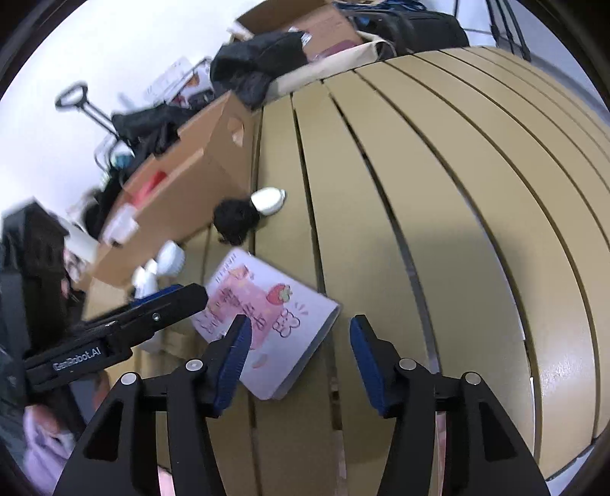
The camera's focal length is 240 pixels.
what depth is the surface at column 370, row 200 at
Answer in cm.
16.3cm.
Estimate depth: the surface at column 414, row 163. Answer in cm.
15.9cm.
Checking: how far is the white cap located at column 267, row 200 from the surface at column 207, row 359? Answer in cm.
15.5cm.
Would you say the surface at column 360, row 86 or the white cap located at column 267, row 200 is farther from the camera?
The surface at column 360, row 86.
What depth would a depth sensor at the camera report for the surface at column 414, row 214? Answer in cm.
14.2cm.
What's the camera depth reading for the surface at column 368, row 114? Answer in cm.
21.2cm.
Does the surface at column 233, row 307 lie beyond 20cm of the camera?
No.
